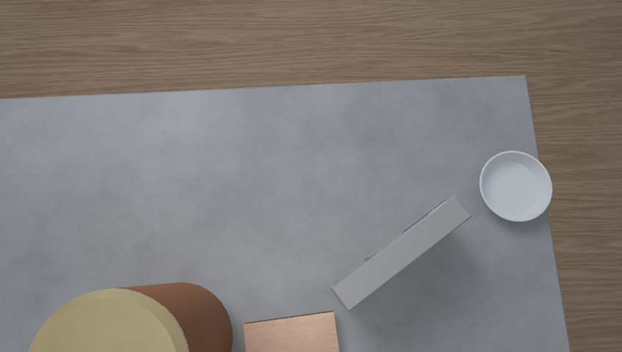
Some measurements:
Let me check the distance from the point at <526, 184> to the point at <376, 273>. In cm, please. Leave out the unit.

14.0

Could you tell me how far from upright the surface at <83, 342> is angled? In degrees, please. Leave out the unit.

90

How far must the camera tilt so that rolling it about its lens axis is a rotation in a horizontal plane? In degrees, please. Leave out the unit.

12

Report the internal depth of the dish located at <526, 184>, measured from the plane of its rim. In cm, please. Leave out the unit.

0.9

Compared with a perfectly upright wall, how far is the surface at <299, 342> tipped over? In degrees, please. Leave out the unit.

90

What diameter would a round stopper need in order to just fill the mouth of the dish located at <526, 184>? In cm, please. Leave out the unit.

4.8

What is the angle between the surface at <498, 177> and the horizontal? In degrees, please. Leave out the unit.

0

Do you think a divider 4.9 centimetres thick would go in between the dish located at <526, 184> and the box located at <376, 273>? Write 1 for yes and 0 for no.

0

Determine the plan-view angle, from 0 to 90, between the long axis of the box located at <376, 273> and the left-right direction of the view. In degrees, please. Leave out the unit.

36

